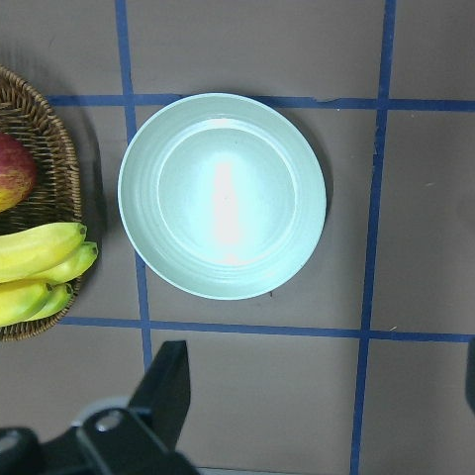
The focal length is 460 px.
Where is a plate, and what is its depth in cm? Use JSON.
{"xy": [223, 188], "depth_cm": 45.1}
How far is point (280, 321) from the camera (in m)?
0.497
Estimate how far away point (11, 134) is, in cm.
44.5
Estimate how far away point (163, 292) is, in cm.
49.4
